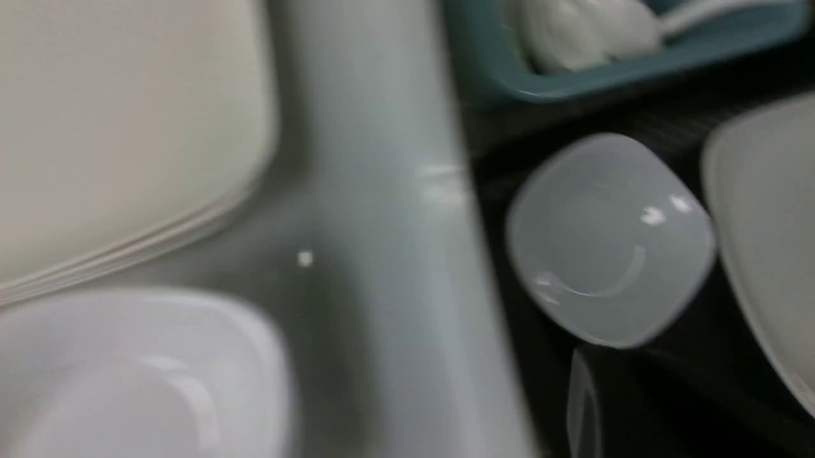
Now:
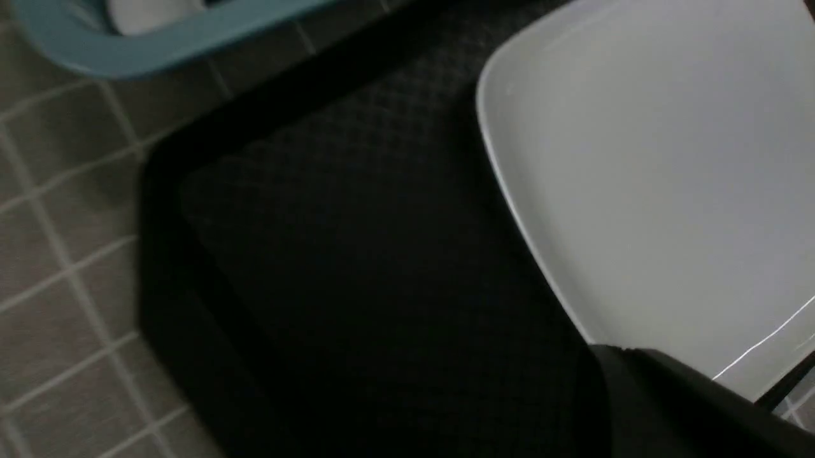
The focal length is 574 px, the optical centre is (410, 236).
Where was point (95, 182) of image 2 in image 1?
hidden
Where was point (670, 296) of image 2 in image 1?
out of view
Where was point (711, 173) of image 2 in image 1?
out of view
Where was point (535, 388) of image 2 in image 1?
[723, 389]
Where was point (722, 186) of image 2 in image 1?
out of view
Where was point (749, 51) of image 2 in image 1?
out of view
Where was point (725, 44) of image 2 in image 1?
out of view
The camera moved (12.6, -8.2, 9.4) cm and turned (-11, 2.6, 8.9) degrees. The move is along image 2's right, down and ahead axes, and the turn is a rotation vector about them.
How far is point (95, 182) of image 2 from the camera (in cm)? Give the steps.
In image 1: hidden, so can't triangulate
Estimated depth: about 25.5 cm
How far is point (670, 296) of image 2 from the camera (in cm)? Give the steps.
In image 1: out of view, so can't triangulate
Estimated depth: about 31.7 cm
